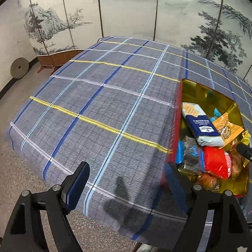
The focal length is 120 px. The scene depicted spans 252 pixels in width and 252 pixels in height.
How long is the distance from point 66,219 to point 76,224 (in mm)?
866

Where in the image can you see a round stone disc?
[19,68]

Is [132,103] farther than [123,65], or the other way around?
[123,65]

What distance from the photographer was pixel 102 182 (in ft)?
0.581

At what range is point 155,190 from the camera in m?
0.169

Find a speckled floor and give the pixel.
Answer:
(1, 174)

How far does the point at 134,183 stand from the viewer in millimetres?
176

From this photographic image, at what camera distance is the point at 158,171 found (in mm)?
186

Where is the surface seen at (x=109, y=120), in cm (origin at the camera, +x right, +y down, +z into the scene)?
(-3.3, -1.2, 24.1)

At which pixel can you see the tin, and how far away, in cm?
(195,87), 24.8 cm

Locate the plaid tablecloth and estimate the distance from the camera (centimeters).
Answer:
(98,101), 27.1 centimeters

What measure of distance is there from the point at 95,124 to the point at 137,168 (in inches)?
4.64

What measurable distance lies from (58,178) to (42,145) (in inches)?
3.43

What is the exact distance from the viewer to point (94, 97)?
0.278 meters

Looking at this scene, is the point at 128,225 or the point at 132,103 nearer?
the point at 128,225

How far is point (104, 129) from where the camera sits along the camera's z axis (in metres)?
0.230

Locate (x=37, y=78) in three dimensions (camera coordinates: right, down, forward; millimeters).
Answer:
(-1526, -846, 1525)

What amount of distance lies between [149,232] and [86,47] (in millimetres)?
1587

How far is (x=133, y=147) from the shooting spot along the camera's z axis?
0.210 meters

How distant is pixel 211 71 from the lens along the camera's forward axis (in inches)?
14.66

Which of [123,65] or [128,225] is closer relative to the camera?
[128,225]
